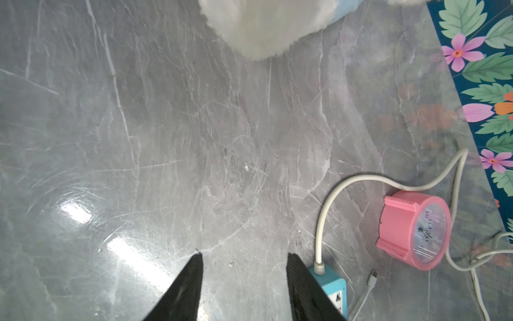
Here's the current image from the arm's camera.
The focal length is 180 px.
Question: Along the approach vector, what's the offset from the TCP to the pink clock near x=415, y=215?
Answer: Approx. 12.5 cm.

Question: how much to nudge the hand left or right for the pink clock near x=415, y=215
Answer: 23.1 cm right.

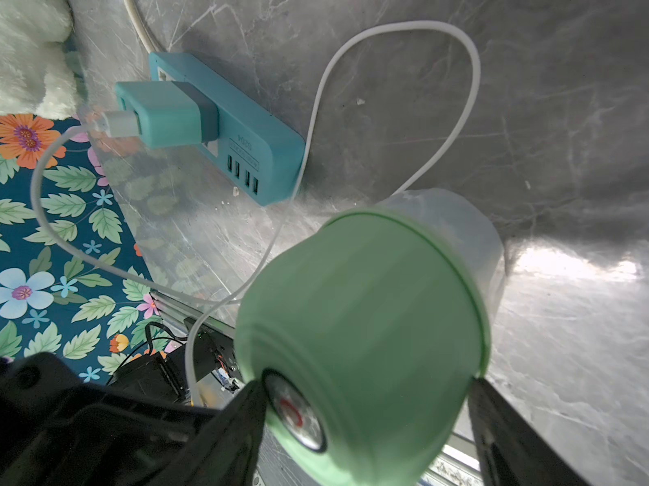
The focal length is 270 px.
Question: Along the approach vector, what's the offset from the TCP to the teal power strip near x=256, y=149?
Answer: Approx. 12.3 cm.

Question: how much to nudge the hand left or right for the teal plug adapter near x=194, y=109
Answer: 11.3 cm left.

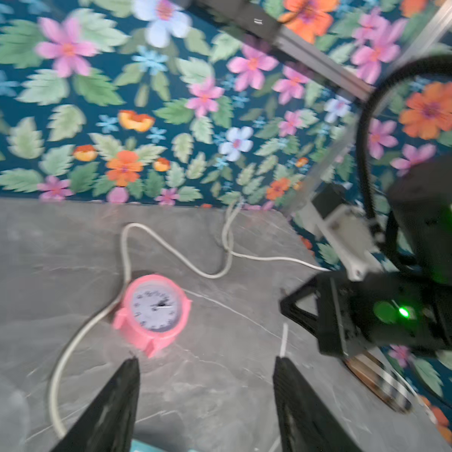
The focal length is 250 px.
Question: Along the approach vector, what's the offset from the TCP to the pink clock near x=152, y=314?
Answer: Approx. 22.3 cm.

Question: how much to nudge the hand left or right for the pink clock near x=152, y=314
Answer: 8.9 cm left.

